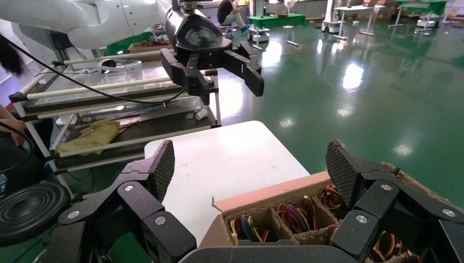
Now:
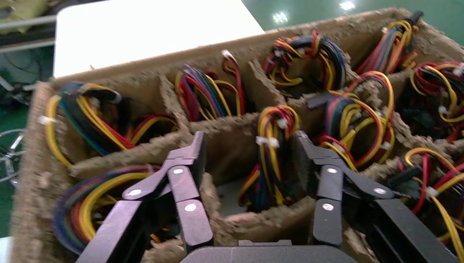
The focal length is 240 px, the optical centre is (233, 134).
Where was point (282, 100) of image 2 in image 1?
[336, 220]
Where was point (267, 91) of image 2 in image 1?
[327, 215]
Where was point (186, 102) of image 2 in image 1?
[287, 222]
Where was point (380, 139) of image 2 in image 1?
[393, 241]
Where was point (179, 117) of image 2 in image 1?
[287, 231]
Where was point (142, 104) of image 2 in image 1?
[258, 223]
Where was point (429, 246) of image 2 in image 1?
on the gripper
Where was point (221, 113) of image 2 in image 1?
[306, 229]
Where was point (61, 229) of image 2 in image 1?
out of view
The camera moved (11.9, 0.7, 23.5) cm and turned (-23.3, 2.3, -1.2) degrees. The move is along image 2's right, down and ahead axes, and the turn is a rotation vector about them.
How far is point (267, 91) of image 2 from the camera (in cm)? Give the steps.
Same point in image 1: (327, 215)
Lens distortion: small
With the camera's turn undone = (327, 215) rotated by (23.3, -2.3, 1.2) degrees = (311, 116)
Disparity in x = 311 - 267 = 44 px
Pixels from centre = 311 - 233 = 78 px
Depth = (focal length * move right - pixels from centre * move ahead) / disparity = (240 * 11.9 - 78 * 23.5) / 44 = (2856 - 1833) / 44 = 1023 / 44 = 23.2 cm
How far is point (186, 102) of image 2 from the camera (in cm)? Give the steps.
Same point in image 1: (287, 222)
Lens distortion: small
With the camera's turn undone = (287, 222) rotated by (23.3, -2.3, 1.2) degrees = (273, 121)
Disparity in x = 273 - 186 = 87 px
Pixels from centre = 273 - 233 = 40 px
Depth = (focal length * move right - pixels from centre * move ahead) / disparity = (240 * 11.9 - 40 * 23.5) / 87 = (2856 - 940) / 87 = 1916 / 87 = 22.0 cm
